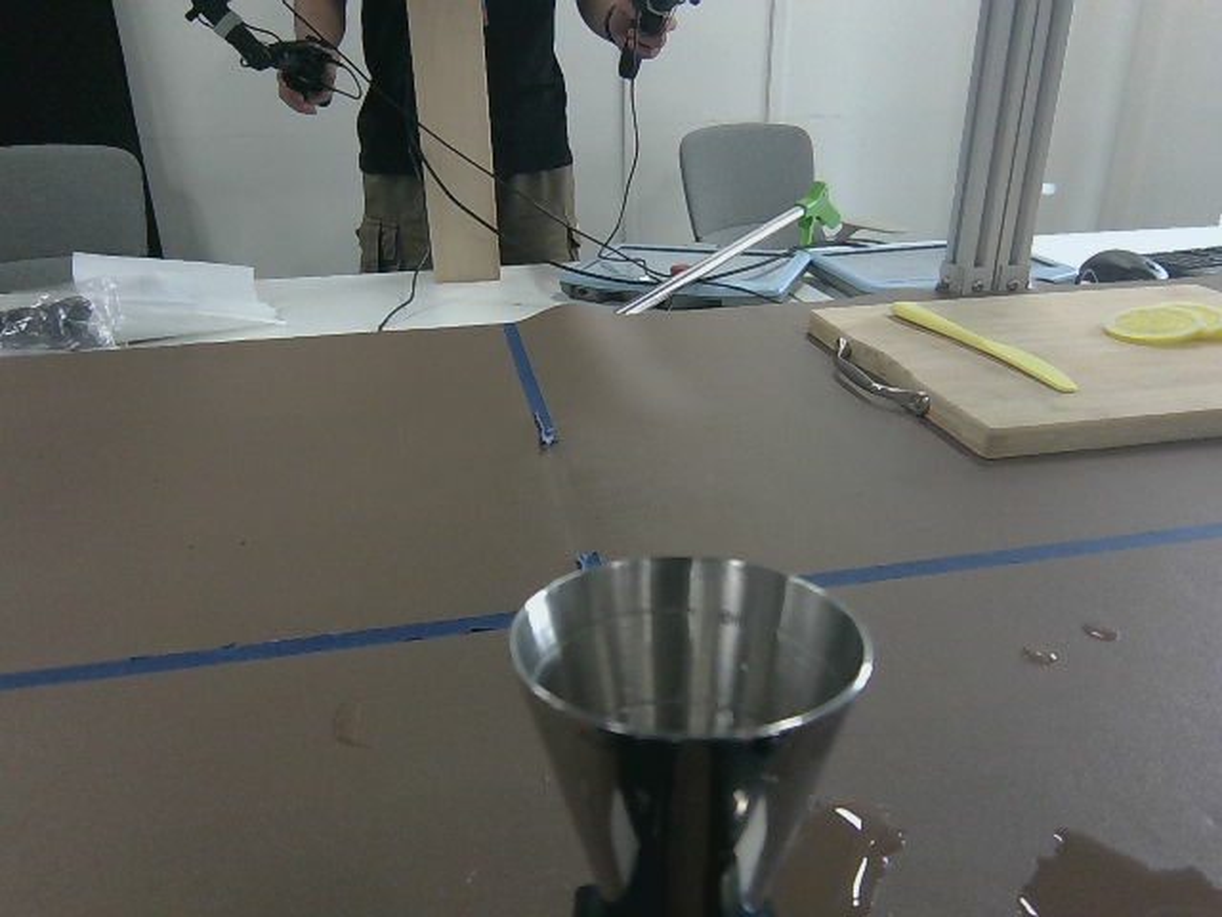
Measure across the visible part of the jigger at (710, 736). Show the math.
Actual size ≈ 5.3 cm
Opposite edges: (541, 736), (837, 736)
Size in pixels = 837 - 541 = 296 px
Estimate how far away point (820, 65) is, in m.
2.521
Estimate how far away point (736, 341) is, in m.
0.637
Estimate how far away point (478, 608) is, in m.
0.338
